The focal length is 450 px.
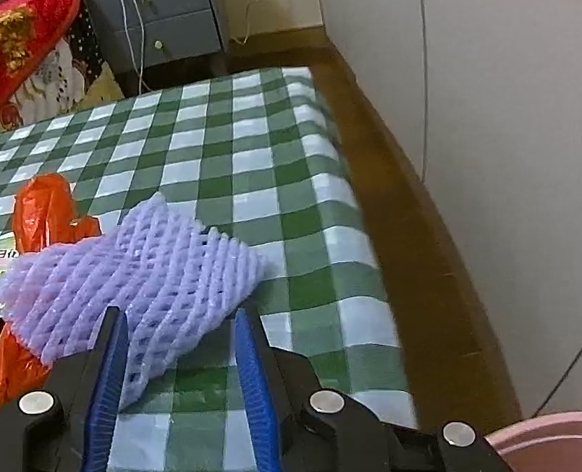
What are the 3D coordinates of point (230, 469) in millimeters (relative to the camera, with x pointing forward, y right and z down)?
(176, -21, 103)

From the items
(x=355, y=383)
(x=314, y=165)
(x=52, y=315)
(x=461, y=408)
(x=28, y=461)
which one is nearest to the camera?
(x=28, y=461)

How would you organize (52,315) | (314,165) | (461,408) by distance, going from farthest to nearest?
(461,408) > (314,165) > (52,315)

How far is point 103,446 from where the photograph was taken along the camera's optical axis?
7.5 centimetres

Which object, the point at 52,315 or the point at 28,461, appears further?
the point at 52,315

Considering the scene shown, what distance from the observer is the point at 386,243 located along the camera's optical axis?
0.740 meters

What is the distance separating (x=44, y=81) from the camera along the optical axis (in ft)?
2.453

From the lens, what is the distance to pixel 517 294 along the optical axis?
443mm

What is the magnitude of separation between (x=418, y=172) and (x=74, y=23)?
0.843m

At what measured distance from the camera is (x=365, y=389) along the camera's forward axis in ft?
0.649

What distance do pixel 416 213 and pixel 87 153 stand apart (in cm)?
56.9

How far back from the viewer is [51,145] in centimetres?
44.3

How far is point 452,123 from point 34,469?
0.599 meters

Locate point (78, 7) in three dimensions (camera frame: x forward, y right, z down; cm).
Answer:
(89.5, -49.5, -56.9)

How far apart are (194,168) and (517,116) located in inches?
12.39

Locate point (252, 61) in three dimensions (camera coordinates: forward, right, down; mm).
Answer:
(1376, -109, -571)

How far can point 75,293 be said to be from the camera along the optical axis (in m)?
0.182

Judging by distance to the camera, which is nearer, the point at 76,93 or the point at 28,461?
the point at 28,461

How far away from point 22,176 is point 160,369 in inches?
12.37

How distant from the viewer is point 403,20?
0.639 meters

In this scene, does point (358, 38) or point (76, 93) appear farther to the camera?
point (358, 38)

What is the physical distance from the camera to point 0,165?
0.427 metres

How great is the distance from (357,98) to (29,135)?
33.41 inches
